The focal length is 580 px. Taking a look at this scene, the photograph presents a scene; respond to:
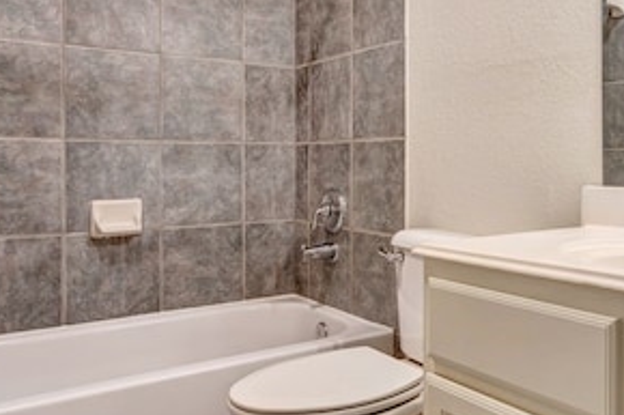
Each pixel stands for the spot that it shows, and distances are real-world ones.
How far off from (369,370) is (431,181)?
61 centimetres

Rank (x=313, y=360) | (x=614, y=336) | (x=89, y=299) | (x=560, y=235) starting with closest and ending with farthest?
1. (x=614, y=336)
2. (x=560, y=235)
3. (x=313, y=360)
4. (x=89, y=299)

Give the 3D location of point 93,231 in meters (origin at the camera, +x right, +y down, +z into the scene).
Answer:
(-0.74, 0.07, 2.17)

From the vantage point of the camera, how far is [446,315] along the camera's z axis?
105 cm

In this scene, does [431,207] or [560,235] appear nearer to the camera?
[560,235]

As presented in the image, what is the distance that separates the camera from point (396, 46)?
189cm

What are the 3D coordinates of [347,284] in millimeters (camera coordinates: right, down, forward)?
(146, 284, 2221)

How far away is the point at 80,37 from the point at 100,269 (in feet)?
2.67

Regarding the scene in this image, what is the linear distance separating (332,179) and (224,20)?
76cm

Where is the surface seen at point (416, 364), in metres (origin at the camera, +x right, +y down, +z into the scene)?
(0.32, 0.46, 1.75)

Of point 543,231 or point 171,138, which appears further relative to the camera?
point 171,138

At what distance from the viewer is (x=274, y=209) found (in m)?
2.49

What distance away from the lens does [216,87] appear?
233 centimetres

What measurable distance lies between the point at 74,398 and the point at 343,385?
2.20 feet

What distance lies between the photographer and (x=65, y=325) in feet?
7.08

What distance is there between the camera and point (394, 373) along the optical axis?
5.02 feet

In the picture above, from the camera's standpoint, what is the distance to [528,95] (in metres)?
1.45

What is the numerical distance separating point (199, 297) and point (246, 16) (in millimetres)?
1130

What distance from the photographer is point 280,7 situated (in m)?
2.43

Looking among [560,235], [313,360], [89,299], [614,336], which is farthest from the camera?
[89,299]

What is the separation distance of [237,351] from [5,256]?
865 mm

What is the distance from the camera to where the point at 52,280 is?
7.00 feet

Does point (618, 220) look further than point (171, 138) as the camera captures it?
No
